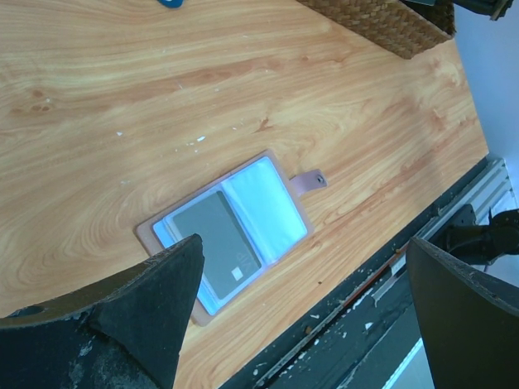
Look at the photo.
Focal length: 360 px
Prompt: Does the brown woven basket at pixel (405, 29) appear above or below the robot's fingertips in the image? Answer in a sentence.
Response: The brown woven basket at pixel (405, 29) appears above the robot's fingertips in the image.

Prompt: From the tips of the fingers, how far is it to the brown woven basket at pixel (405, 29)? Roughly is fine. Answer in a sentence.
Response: Measured from the fingertips, the brown woven basket is 439 millimeters away.

